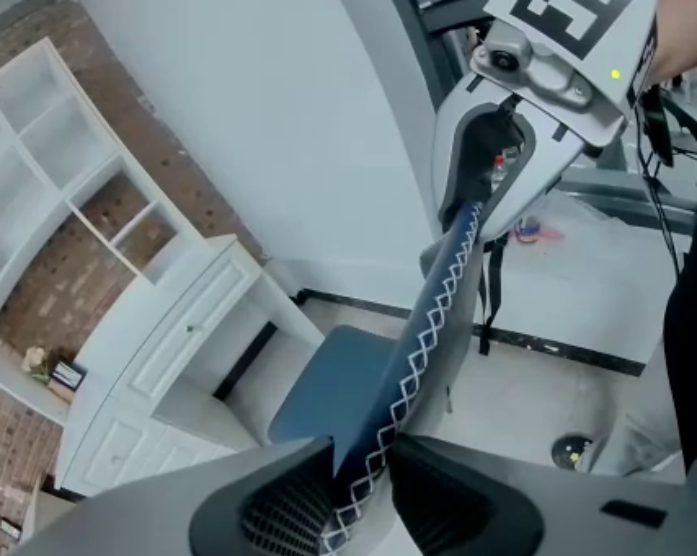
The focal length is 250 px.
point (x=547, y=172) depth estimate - 12.4 centimeters
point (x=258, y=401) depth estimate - 126.2 centimeters
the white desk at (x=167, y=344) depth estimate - 63.9 centimeters
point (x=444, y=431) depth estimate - 73.7 centimeters
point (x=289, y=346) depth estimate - 147.6 centimeters
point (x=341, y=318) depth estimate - 141.1 centimeters
